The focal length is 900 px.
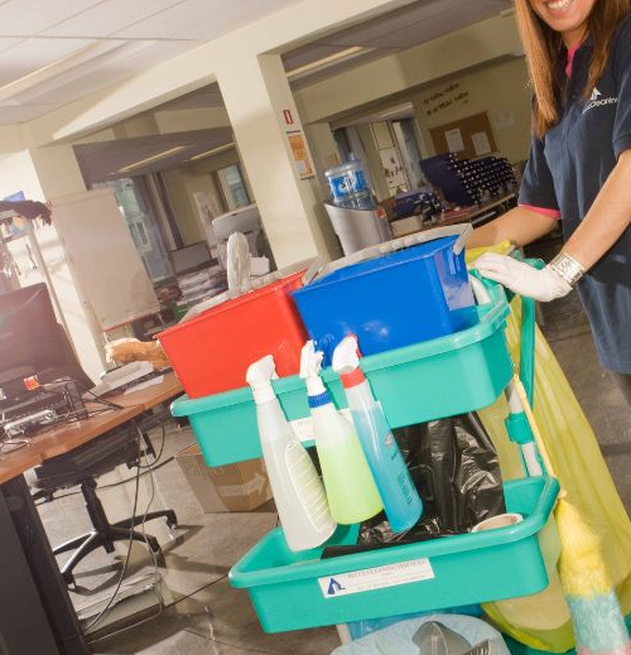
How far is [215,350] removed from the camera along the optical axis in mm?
1497

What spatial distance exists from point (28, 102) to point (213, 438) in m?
5.35

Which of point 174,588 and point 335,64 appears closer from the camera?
point 174,588

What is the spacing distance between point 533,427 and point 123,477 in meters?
5.08

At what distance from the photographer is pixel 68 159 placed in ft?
23.5

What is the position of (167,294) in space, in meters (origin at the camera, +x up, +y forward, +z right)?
(0.30, 8.51, -1.38)

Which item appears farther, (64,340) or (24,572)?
(64,340)

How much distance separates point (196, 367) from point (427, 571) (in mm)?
515

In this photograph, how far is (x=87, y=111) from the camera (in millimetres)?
6700

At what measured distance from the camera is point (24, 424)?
3368 mm

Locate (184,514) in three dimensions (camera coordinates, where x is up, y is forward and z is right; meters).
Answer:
(-0.99, 4.74, -0.69)

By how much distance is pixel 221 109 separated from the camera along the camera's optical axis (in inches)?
403

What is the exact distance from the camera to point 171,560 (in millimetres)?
4036

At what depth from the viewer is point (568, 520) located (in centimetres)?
139

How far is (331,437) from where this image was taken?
132 centimetres

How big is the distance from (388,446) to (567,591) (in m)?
0.38

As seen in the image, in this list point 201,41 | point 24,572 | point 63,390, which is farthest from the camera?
point 201,41

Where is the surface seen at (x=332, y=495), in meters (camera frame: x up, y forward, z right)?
(-0.25, 1.35, 0.03)

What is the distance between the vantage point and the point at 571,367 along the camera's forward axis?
513 cm

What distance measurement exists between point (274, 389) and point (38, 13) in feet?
12.0

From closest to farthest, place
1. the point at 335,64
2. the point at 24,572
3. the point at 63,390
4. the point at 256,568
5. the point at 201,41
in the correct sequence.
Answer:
the point at 256,568, the point at 24,572, the point at 63,390, the point at 201,41, the point at 335,64

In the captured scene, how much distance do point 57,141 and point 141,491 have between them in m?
2.81

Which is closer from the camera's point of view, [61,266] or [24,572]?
[24,572]
